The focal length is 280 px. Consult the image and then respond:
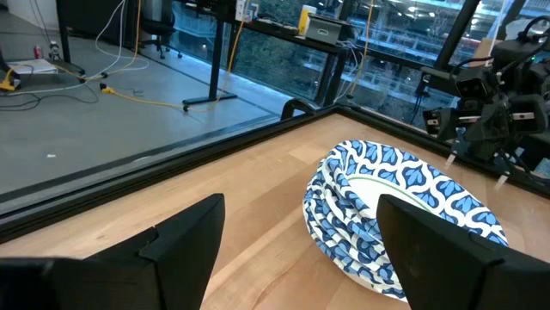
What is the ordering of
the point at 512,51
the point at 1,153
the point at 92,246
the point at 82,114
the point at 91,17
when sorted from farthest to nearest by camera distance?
the point at 91,17
the point at 82,114
the point at 1,153
the point at 512,51
the point at 92,246

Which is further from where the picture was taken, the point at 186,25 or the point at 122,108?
the point at 186,25

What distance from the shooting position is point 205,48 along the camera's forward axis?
401.1cm

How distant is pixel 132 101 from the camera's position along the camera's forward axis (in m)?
3.020

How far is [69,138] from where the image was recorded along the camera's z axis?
2.134 m

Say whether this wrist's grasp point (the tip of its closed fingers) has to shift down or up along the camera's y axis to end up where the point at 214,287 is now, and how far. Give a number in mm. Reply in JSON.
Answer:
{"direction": "down", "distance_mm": 95}

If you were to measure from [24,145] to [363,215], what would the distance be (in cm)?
251.8

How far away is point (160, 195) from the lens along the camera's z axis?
34.2 centimetres

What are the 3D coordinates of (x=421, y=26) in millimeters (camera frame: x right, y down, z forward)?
(1320, -1212, 2532)

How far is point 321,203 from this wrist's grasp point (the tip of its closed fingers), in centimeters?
17.6

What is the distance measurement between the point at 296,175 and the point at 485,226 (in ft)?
0.851

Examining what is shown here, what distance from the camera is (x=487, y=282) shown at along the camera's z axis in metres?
0.057

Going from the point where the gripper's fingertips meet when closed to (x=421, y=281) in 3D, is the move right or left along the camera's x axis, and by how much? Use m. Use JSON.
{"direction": "right", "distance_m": 0.031}

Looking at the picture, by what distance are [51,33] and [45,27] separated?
0.076 m

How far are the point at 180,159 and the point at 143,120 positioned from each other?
2582 mm

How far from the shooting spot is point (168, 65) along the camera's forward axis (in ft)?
13.620

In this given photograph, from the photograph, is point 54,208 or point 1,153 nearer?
point 54,208

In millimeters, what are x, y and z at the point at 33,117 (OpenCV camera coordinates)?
(-2028, -341, 2289)

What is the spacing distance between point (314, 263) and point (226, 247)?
0.315 ft

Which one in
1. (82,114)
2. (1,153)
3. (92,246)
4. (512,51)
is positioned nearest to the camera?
(92,246)

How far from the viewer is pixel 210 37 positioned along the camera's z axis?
3.919 m

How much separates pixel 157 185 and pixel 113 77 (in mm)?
3697

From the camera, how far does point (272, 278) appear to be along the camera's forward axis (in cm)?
27.0

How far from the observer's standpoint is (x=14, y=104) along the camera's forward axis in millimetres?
2403

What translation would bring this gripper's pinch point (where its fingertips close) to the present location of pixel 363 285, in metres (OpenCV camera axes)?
(0.071, 0.100, 0.150)

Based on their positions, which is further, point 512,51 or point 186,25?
point 186,25

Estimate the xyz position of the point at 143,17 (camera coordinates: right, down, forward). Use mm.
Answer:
(-1928, -2013, 3947)
